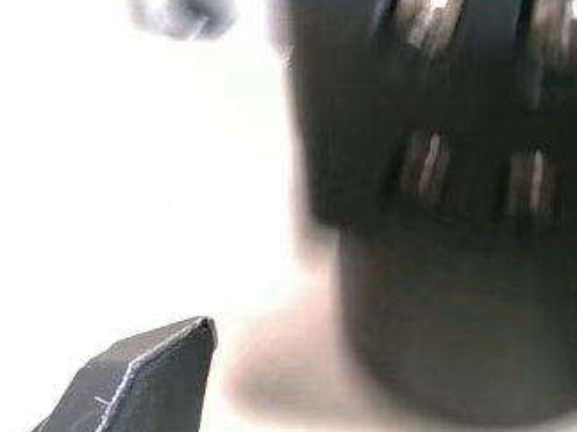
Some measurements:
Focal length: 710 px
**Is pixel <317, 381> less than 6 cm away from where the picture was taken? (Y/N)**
N

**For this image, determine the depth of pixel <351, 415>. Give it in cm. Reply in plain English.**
It's about 10.3 cm away.

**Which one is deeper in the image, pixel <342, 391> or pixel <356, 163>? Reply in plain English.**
It would be pixel <342, 391>.

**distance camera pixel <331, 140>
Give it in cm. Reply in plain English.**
The camera is 7.0 cm from pixel <331, 140>.

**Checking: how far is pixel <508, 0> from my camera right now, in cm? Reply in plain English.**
It's roughly 6.1 cm from the lens.

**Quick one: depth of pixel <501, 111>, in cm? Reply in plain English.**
About 6.3 cm.

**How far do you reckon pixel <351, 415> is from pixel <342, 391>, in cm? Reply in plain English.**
My estimate is 0.4 cm.

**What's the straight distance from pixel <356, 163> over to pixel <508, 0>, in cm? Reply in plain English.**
Best guess: 2.0 cm.

